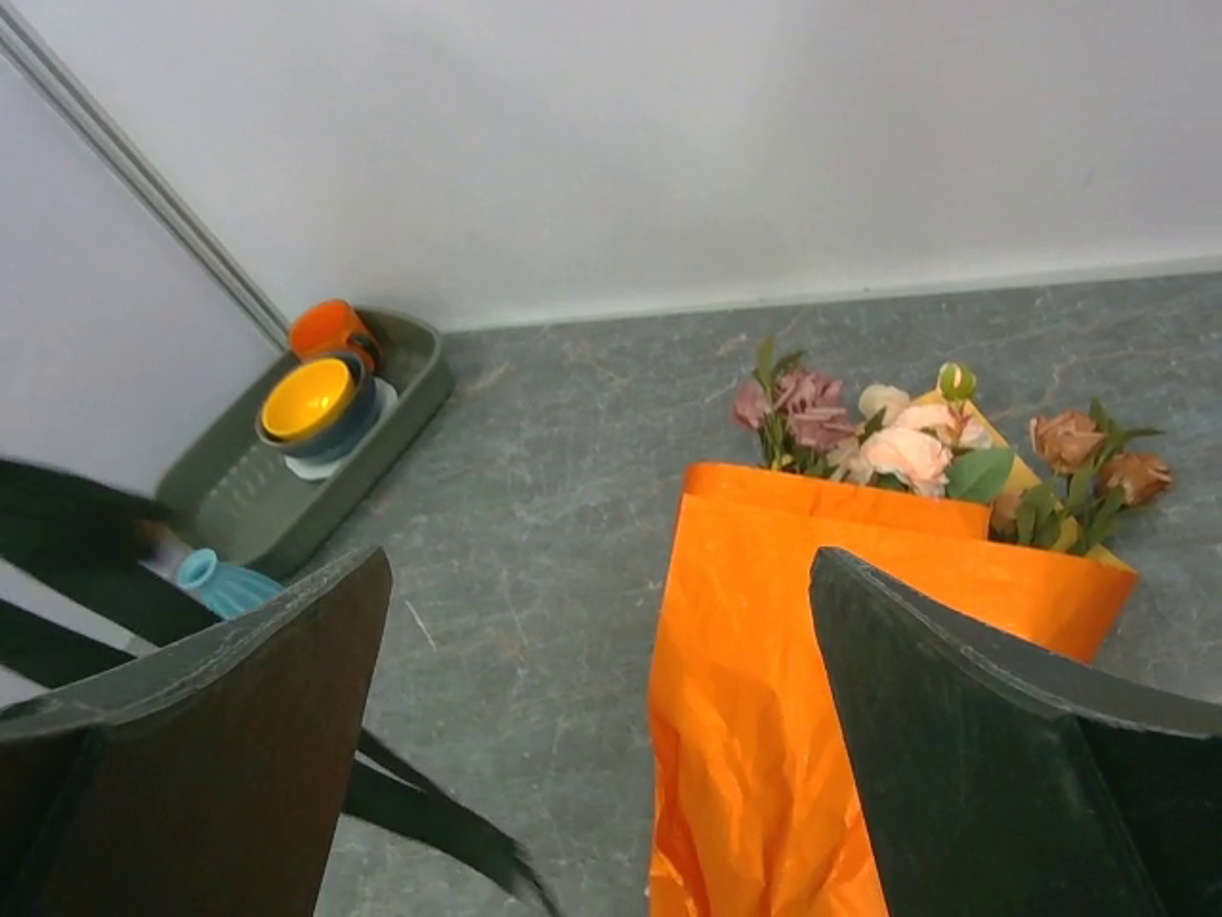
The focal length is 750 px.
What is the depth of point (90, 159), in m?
0.838
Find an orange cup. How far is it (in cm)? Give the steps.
Position in the image: (329, 329)
Endpoints: (292, 325), (375, 339)
Size in pixels = √((375 - 292)² + (339 - 325)²) = 84 px
Real size ≈ 10.6 cm
Depth = focal length · real size / size in pixels = 750 · 10.6 / 84 = 94.6 cm
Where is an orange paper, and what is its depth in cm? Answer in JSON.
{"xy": [757, 820], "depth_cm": 40.2}
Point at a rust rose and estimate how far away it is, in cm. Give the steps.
Position in the image: (1066, 440)
Endpoints: (1047, 419), (1089, 461)
Size in pixels = √((1089 - 1047)² + (461 - 419)²) = 59 px
Real size ≈ 3.8 cm
Depth = focal length · real size / size in pixels = 750 · 3.8 / 59 = 48.3 cm
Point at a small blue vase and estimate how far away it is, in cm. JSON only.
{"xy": [231, 591], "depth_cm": 64.9}
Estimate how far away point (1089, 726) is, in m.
0.064
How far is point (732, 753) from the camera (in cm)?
41.6
